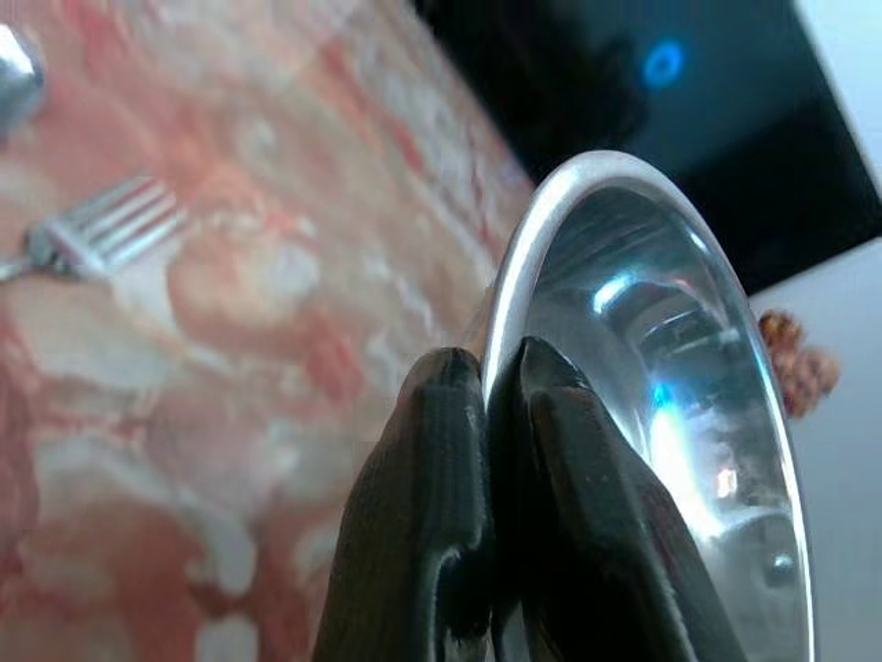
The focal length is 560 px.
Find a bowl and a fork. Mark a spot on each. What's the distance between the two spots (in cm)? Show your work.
Bowl: at (616, 275), depth ≈ 17.6 cm
Fork: at (87, 242), depth ≈ 19.0 cm
Gap in the image plane ≈ 17.6 cm
Depth gap = 19.0 − 17.6 = 1.4 cm
Total distance = √(gap in the image plane² + depth gap²) = √(17.6² + 1.4²) = 17.7 cm
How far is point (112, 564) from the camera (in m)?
0.15
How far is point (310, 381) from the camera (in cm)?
24.9
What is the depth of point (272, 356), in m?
0.24
